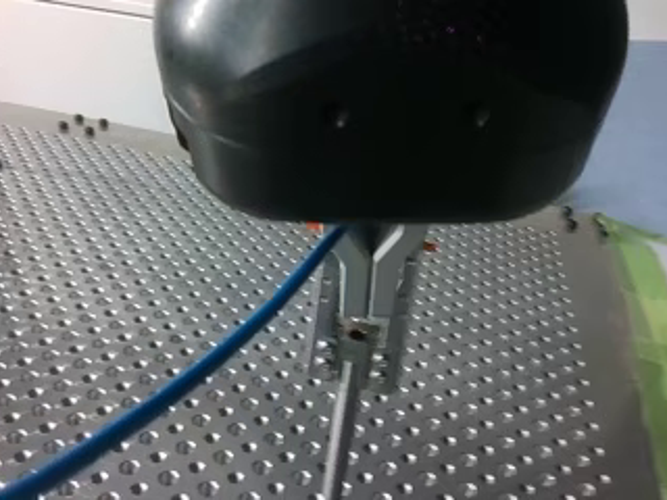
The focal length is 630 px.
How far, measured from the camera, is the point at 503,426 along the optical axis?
0.357 m

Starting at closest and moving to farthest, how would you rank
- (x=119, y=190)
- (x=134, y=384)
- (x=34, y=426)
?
(x=34, y=426), (x=134, y=384), (x=119, y=190)

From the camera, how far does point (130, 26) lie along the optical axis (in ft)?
3.700

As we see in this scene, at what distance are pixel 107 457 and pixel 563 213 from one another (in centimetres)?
49.5

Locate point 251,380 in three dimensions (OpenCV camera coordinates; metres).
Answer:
(-0.048, 0.076, 0.365)

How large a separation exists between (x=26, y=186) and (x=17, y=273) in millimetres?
142

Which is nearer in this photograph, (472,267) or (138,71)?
(472,267)

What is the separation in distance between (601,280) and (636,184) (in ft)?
0.819

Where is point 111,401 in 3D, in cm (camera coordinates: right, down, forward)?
(-11.9, 8.1, 33.7)

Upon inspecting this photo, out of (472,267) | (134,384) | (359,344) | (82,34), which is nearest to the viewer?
(359,344)

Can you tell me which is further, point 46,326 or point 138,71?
point 138,71

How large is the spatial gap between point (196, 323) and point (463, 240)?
26.1cm

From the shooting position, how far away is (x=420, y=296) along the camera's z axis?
0.467 meters

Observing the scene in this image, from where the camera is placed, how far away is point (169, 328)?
1.326 ft

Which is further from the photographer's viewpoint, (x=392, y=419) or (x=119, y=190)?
(x=119, y=190)

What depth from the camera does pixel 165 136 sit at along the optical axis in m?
0.699

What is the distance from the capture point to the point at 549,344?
1.424 feet

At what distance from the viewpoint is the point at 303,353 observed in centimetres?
39.3

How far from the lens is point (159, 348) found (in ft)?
1.248

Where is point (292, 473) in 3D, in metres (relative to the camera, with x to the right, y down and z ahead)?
(-0.020, 0.111, 0.309)

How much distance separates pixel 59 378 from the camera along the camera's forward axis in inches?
13.71

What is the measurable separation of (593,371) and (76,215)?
40.7 cm

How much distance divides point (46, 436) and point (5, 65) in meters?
1.121
